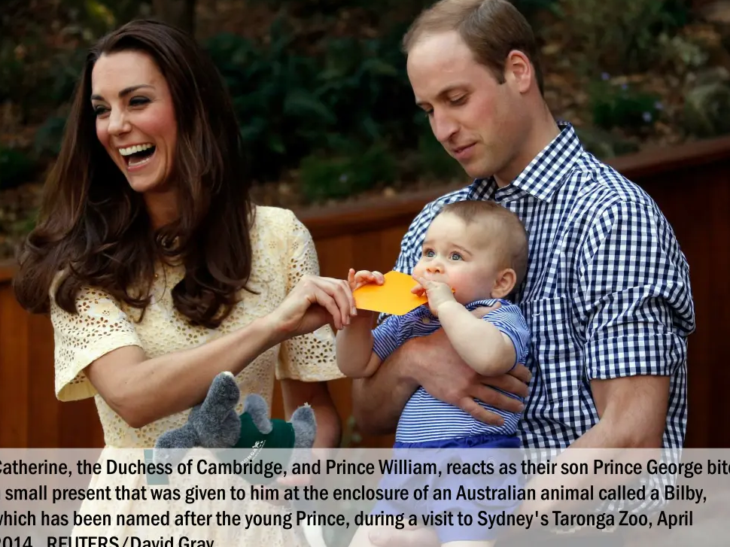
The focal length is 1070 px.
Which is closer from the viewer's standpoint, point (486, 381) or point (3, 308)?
point (486, 381)

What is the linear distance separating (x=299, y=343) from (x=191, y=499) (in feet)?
1.67

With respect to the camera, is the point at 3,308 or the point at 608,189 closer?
the point at 608,189

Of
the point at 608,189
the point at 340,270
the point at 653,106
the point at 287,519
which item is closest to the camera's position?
the point at 608,189

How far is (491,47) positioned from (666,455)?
961mm

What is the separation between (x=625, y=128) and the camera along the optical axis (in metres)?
5.80

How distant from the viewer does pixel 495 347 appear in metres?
2.18

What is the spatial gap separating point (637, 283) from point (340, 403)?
2868 mm

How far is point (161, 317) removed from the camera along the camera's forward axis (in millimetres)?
2717

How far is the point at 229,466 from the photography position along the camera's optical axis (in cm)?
234

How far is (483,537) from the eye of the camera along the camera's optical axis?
2.20m

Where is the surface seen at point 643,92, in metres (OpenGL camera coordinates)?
(1.55, 1.01, -5.94)

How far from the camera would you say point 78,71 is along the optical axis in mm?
6389

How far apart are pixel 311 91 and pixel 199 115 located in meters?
3.46

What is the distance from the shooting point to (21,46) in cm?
694

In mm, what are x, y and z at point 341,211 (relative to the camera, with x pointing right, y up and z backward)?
(-111, 290, -5007)

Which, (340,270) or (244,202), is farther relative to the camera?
(340,270)

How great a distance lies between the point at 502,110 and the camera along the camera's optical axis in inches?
92.8

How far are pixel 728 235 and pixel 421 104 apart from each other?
2.99 m

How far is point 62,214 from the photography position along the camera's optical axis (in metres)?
2.81

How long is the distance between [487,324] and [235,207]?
3.00 ft

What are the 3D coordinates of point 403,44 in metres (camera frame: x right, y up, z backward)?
(0.09, 0.55, -2.55)

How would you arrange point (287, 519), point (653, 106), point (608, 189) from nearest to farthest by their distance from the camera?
1. point (608, 189)
2. point (287, 519)
3. point (653, 106)
